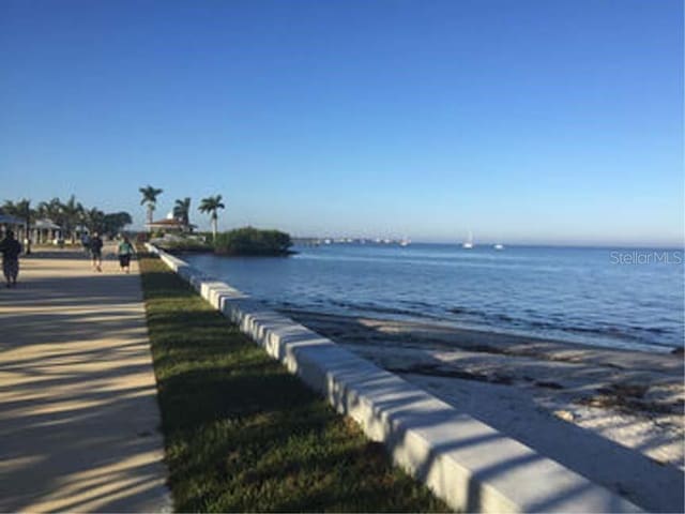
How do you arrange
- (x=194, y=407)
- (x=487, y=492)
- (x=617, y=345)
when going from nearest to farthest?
(x=487, y=492) → (x=194, y=407) → (x=617, y=345)

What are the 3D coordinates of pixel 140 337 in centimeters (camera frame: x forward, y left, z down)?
(986, 307, 123)

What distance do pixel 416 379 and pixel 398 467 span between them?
533cm

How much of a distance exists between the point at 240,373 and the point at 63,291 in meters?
11.2

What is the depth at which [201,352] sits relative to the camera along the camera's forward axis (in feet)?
28.1

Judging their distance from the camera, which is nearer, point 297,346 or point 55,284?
point 297,346

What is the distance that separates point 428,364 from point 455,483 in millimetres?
7466

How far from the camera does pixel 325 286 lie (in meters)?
36.8

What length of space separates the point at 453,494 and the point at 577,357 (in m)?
11.4

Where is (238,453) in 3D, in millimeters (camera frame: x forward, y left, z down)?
(4688, 754, 1419)

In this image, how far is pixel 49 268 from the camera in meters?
26.9

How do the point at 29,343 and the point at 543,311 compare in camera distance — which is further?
the point at 543,311

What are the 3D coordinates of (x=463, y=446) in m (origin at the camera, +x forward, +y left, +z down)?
(4.23, -0.79, 1.23)

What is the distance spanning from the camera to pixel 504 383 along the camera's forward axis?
33.1ft

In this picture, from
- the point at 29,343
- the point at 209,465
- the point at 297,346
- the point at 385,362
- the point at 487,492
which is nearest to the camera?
the point at 487,492

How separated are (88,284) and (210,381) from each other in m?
13.7

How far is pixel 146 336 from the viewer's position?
9945 mm

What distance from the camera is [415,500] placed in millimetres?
3986

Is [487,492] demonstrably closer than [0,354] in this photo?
Yes

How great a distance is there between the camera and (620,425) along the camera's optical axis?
782 centimetres

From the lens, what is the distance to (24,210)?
3120 inches

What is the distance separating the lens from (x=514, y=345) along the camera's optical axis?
15.4 metres

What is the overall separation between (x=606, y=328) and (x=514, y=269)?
168ft
